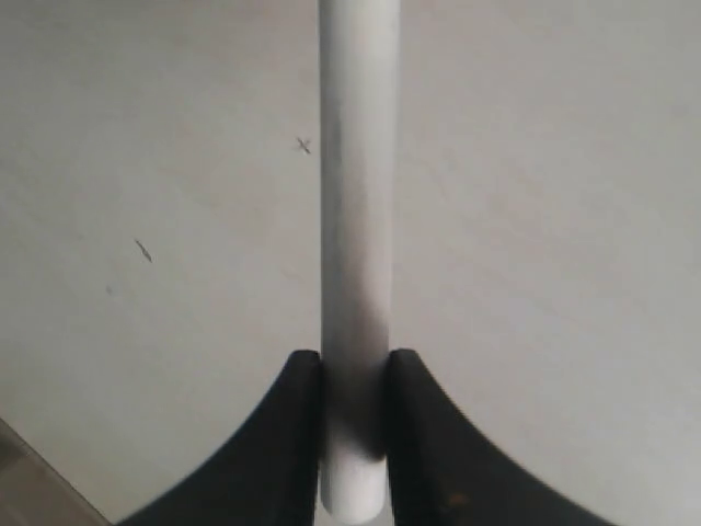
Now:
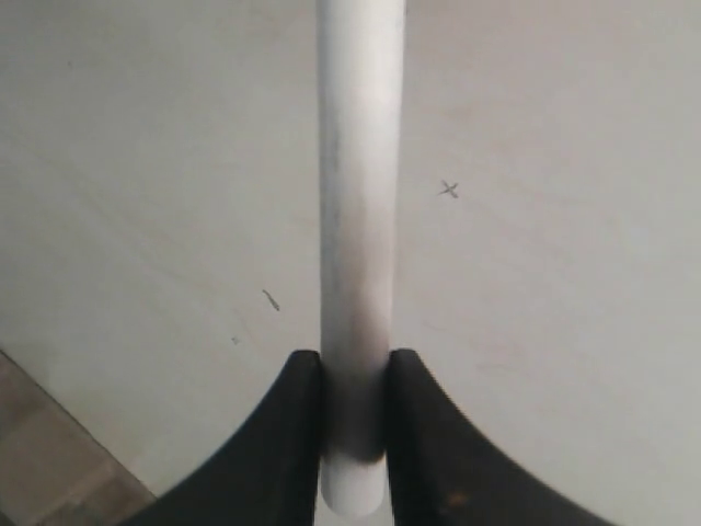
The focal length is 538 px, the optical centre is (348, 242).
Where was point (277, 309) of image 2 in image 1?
[150, 260]
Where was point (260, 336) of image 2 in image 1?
[133, 287]
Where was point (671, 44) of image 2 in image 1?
[480, 19]
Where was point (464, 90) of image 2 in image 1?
[314, 55]
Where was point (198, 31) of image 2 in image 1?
out of view
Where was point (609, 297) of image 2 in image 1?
[437, 243]
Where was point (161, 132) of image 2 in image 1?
[41, 87]
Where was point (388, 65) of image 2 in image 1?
moved
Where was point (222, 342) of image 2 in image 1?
[98, 293]
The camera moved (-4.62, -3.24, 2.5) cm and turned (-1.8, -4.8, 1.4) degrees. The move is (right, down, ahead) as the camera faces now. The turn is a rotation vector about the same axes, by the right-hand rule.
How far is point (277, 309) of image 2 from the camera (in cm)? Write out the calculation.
Match in image 1: (150, 260)
Lens distortion: small
With the camera's turn undone = (150, 260) rotated by (1.8, 4.8, -1.4) degrees = (200, 247)
Disparity in x = 200 - 277 = -77 px
Pixels from centre = 200 - 348 = -148 px
Depth = (focal length * move right - pixels from centre * move ahead) / disparity = (538 * (-4.62) - (-148) * 2.5) / (-77) = (-2485.56 - (-370)) / (-77) = -2115.56 / (-77) = 27.5 cm
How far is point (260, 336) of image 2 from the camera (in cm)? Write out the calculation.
Match in image 1: (133, 287)
Lens distortion: small
With the camera's turn undone = (133, 287) rotated by (1.8, 4.8, -1.4) degrees = (185, 273)
Disparity in x = 185 - 260 = -75 px
Pixels from centre = 185 - 348 = -163 px
Depth = (focal length * move right - pixels from centre * move ahead) / disparity = (538 * (-4.62) - (-163) * 2.5) / (-75) = (-2485.56 - (-407.5)) / (-75) = -2078.06 / (-75) = 27.7 cm
